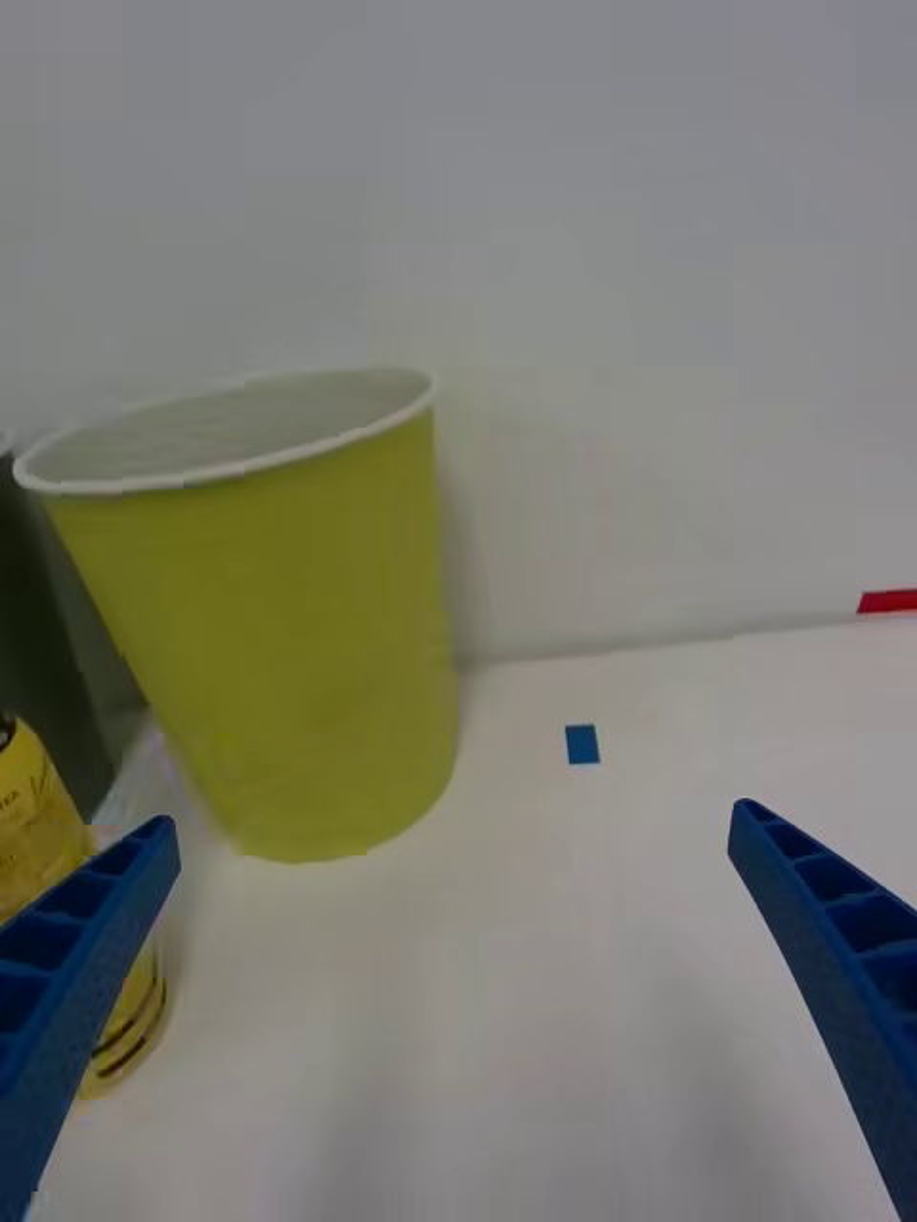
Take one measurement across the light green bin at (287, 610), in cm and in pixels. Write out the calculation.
Actual size ≈ 27.1 cm
Edge pixels: (220, 389), (258, 855)
Size in the image = √((258 - 220)² + (855 - 389)²) = 468 px
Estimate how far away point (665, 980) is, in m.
0.322
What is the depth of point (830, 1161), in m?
0.256
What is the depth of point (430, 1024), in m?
0.319
